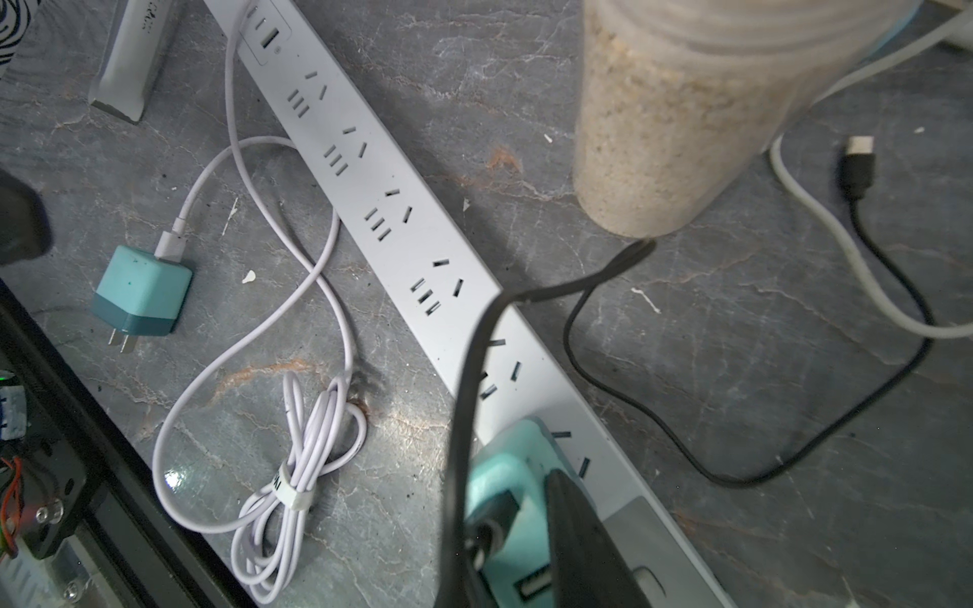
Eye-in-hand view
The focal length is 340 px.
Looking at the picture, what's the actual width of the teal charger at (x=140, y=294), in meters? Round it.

That'd be about 0.05m.

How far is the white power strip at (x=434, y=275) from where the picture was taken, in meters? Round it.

I'd estimate 0.17m.

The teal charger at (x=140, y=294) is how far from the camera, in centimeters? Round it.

I'd estimate 19cm.

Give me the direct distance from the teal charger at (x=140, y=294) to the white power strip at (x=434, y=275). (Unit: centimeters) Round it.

Around 17cm.

